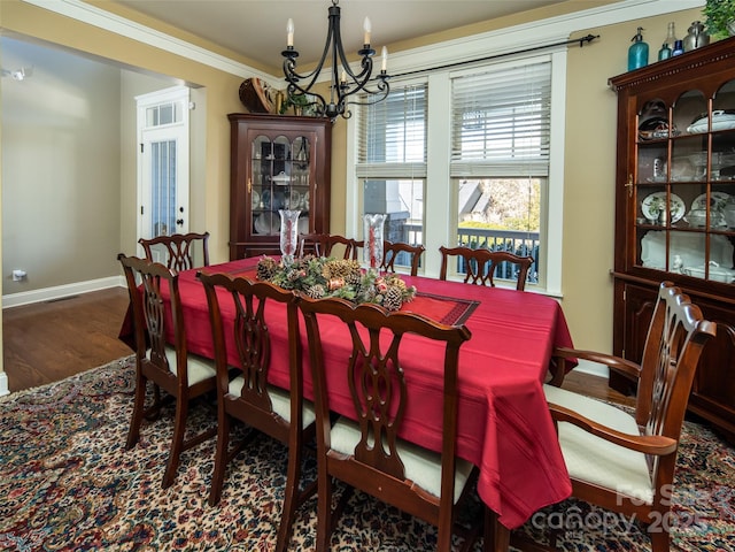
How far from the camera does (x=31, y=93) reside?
458 centimetres

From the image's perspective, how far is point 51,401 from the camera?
2.52 meters

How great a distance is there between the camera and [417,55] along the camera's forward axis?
351cm

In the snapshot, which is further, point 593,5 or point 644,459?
point 593,5

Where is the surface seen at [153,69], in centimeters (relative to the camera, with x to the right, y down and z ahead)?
(-180, -174, 332)

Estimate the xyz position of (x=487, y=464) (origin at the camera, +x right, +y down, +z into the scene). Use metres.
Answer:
(0.33, 0.51, 1.07)

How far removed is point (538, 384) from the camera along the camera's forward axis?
3.61ft

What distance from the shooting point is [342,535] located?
1.52 m

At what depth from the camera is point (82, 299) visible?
4.98 metres

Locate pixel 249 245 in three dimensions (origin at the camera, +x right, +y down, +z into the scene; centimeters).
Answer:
(-119, -31, 397)

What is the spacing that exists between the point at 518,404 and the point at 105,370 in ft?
10.0

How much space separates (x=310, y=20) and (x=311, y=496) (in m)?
3.35

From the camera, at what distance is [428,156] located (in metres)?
3.49

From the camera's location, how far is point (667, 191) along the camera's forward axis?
245 centimetres

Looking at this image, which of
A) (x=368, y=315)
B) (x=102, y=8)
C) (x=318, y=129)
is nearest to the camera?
(x=368, y=315)

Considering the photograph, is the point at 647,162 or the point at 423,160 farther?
the point at 423,160

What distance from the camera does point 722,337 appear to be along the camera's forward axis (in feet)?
6.94

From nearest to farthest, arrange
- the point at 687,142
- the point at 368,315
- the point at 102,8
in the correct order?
the point at 368,315 → the point at 687,142 → the point at 102,8

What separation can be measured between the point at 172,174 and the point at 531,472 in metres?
5.06

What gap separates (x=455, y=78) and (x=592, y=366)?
259cm

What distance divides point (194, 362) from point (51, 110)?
4754 mm

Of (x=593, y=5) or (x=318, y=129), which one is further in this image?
(x=318, y=129)

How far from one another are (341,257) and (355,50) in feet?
6.53
